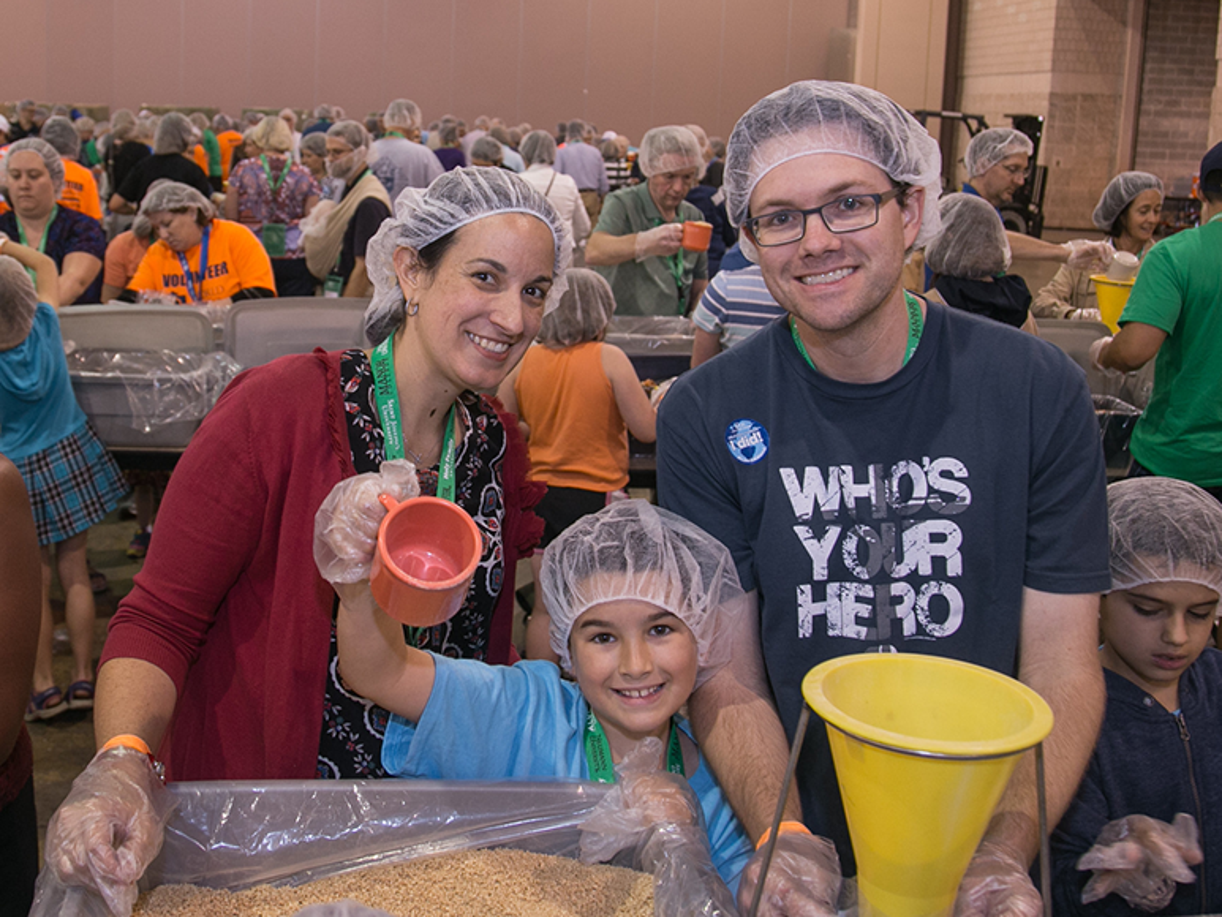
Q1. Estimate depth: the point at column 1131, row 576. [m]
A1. 1.777 m

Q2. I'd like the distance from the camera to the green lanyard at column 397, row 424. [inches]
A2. 64.2 in

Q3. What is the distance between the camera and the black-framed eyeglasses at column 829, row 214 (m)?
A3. 1.461 m

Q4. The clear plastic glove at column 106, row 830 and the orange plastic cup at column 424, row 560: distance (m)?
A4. 0.328 m

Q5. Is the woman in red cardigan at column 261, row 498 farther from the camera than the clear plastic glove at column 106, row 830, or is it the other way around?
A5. the woman in red cardigan

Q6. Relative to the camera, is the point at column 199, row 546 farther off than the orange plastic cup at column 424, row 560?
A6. yes

